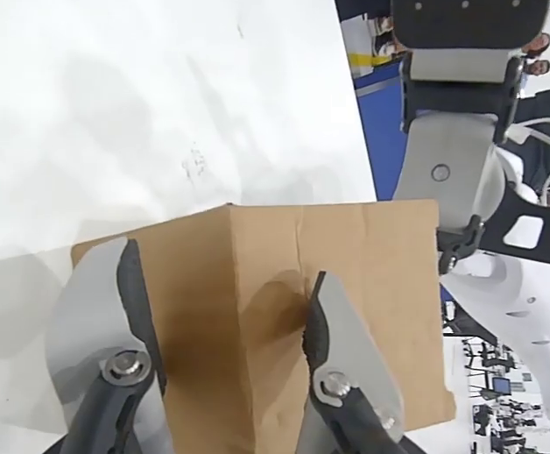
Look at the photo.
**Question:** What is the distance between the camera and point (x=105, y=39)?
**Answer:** Looks like 20.5 cm.

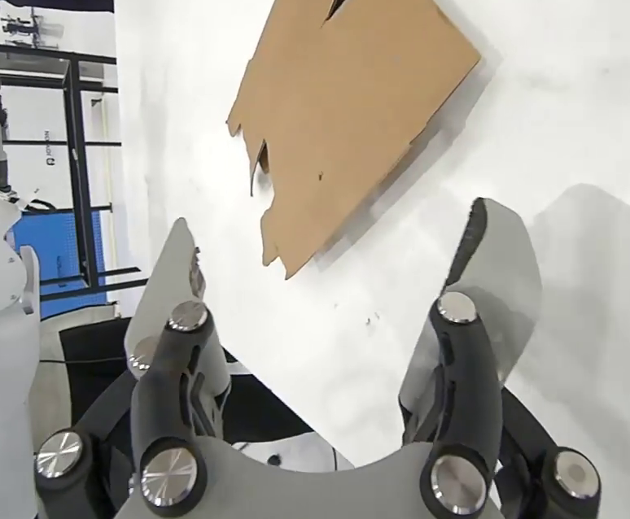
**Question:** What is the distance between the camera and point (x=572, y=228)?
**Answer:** Looks like 11.6 cm.

